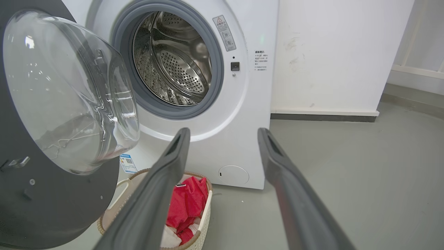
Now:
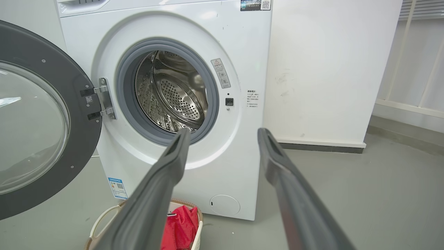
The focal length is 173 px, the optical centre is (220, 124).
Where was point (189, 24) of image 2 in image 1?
out of view
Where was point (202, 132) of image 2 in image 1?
[207, 102]
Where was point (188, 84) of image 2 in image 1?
[190, 55]
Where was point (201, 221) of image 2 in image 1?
[210, 191]
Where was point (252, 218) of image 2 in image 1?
[261, 187]
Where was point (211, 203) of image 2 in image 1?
[220, 174]
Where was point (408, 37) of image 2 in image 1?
out of view
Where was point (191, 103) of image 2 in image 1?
[194, 76]
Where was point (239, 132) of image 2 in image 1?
[246, 99]
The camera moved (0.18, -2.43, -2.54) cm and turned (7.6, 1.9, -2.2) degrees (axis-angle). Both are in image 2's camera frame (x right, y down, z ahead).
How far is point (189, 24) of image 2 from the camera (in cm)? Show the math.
In image 1: out of view, so can't triangulate
Depth by eye ≈ 42.7 cm
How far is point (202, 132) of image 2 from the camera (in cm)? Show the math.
In image 1: (207, 102)
Lens distortion: small
With the camera's turn undone = (207, 102) rotated by (-7.6, -1.9, 2.2) degrees = (202, 124)
Shift in y = 124 - 132 = -8 px, too small to triangulate
Depth by eye ≈ 54.7 cm
